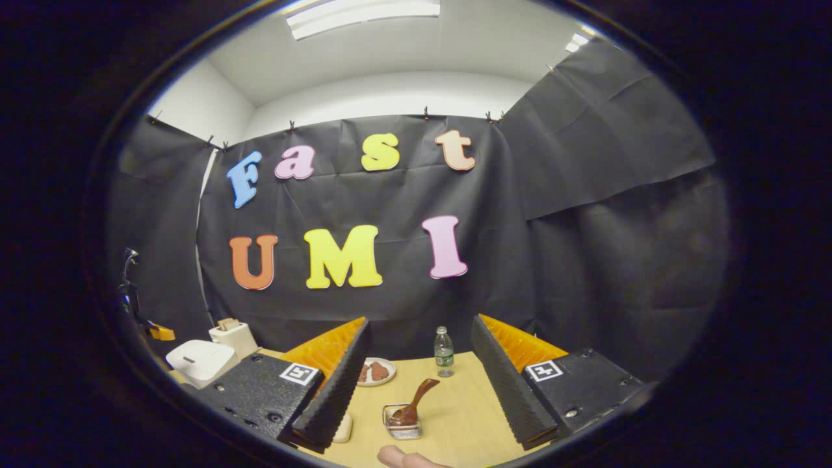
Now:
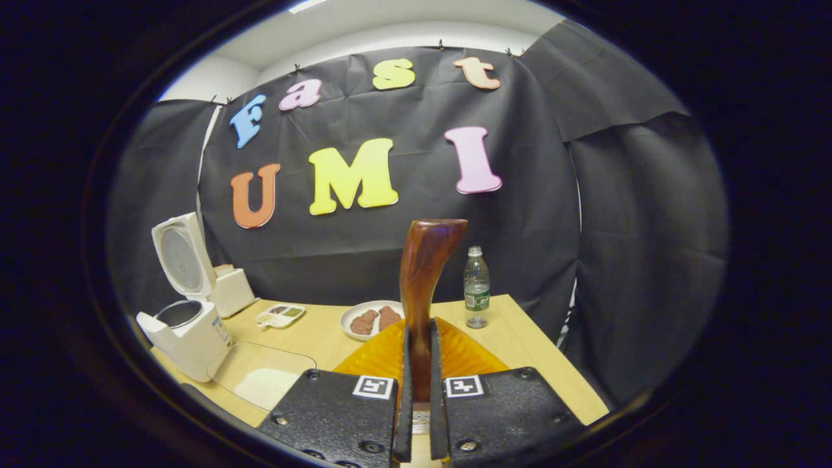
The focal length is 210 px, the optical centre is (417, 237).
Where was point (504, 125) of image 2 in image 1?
[475, 210]
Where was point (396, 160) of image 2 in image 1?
[380, 247]
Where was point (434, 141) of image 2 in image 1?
[413, 230]
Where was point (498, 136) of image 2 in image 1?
[468, 223]
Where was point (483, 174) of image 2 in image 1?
[452, 262]
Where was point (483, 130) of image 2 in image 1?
[455, 219]
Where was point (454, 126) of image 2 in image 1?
[430, 215]
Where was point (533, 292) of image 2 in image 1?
hidden
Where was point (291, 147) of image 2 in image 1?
[287, 221]
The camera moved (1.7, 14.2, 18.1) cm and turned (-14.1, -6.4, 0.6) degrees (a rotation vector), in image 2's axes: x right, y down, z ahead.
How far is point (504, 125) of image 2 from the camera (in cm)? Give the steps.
In image 1: (475, 210)
Lens distortion: too large to triangulate
Estimated depth ≈ 66.5 cm
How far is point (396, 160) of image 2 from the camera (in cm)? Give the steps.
In image 1: (380, 247)
Lens distortion: too large to triangulate
Estimated depth ≈ 72.2 cm
